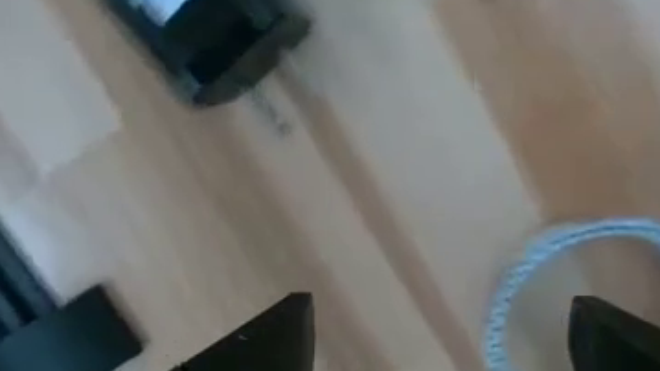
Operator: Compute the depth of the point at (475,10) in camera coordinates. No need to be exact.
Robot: I'd estimate 6 in.
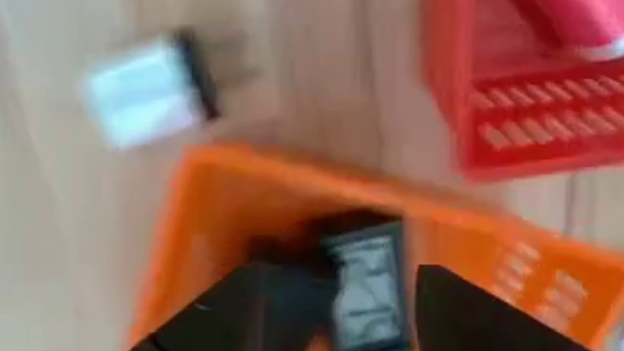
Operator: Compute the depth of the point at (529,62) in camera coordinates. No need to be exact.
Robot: I'd estimate 9 in.
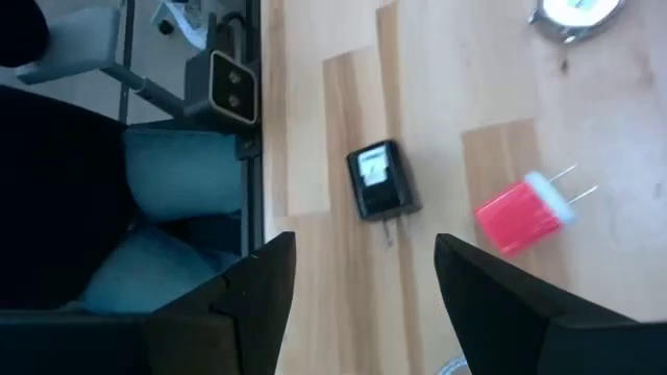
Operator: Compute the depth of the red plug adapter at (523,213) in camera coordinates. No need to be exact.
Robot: I'd estimate 6 in.
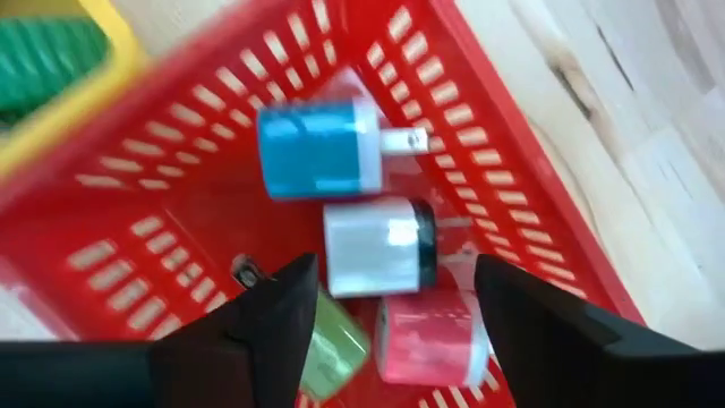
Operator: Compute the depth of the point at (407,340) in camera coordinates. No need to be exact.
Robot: I'd estimate 5 in.
